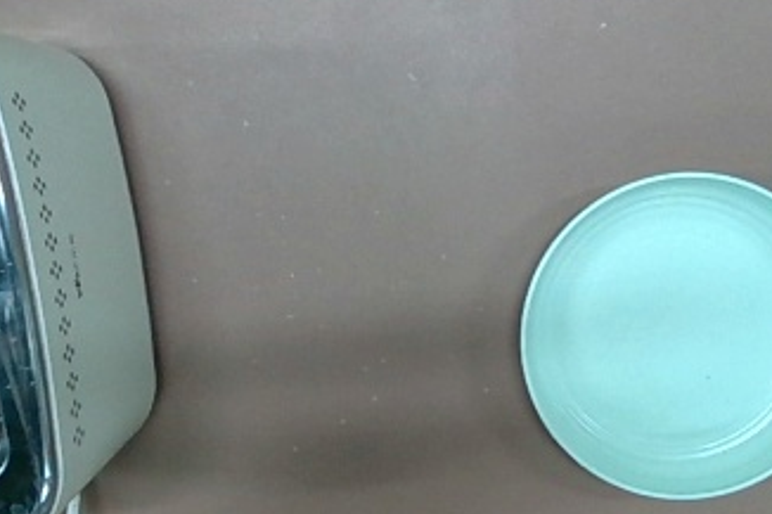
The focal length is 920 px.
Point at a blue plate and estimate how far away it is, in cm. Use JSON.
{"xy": [685, 328], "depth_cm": 56.4}
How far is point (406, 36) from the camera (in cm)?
55.9
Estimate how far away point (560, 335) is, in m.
0.563
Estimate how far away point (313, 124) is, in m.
0.564
